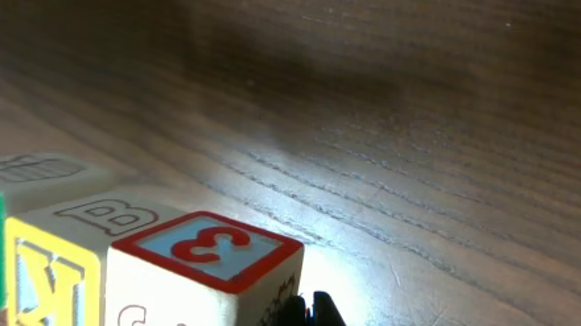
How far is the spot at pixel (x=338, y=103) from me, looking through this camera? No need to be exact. Approximately 7 inches
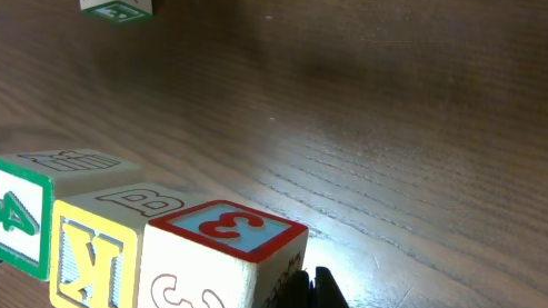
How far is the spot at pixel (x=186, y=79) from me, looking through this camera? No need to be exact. Approximately 10 inches
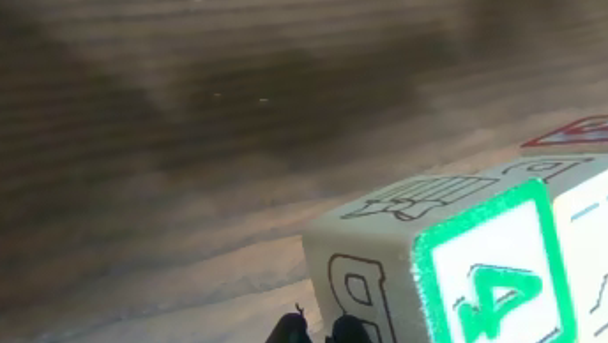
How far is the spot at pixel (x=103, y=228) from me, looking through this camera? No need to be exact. Approximately 5 inches
